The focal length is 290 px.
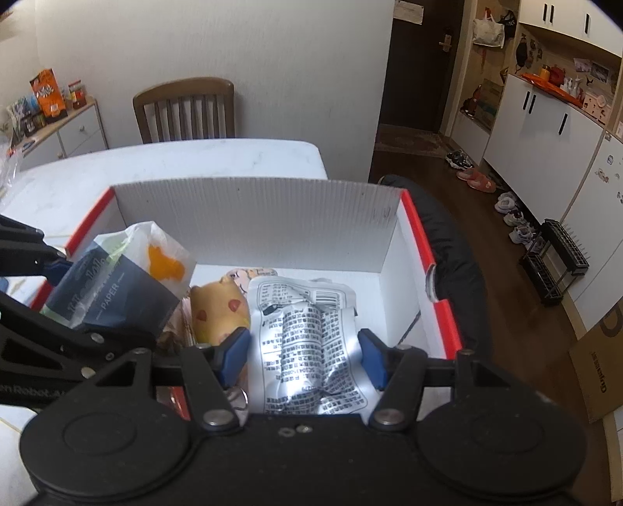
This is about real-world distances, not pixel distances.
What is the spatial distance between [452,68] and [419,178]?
1385 millimetres

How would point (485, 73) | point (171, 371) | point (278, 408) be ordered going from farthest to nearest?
point (485, 73), point (278, 408), point (171, 371)

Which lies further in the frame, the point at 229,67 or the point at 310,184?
the point at 229,67

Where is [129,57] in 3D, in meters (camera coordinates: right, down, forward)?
(-0.738, -0.875, 0.803)

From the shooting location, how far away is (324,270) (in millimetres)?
304

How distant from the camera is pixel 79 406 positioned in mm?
47

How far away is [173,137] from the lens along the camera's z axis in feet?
3.603

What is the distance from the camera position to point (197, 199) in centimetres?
24.3

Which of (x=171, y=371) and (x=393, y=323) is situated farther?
(x=393, y=323)

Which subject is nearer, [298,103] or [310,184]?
[310,184]

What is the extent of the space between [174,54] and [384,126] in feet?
7.190

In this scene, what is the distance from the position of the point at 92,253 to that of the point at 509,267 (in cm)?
180.0

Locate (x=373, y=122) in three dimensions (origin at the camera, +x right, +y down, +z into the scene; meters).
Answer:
(0.295, -0.616, 1.112)

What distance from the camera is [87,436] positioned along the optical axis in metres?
0.039

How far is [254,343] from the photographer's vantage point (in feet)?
0.456

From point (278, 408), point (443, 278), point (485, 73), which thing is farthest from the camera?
point (485, 73)

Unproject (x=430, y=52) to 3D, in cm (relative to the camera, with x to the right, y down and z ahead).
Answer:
(117.0, -199.6, 197.1)

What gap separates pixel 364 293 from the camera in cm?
28.7

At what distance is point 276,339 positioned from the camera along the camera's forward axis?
138mm

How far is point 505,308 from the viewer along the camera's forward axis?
3.886 feet

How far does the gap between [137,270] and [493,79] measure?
2879 mm

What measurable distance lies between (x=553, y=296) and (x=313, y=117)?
1.540 m

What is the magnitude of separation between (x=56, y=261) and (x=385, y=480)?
0.193 m
